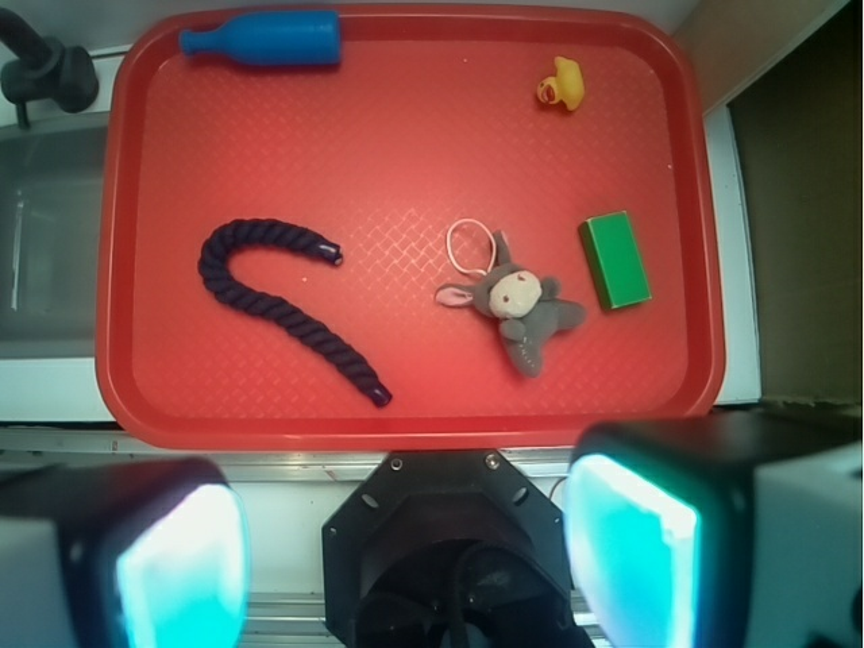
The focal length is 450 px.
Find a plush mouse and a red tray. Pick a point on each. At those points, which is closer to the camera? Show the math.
Plush mouse: pixel (525, 308), depth ≈ 26.1 cm
Red tray: pixel (407, 122), depth ≈ 30.2 cm
Compare the depths: 26.1 < 30.2
Closer: plush mouse
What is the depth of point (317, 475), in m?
0.283
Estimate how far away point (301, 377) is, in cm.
28.5
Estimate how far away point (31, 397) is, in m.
0.290
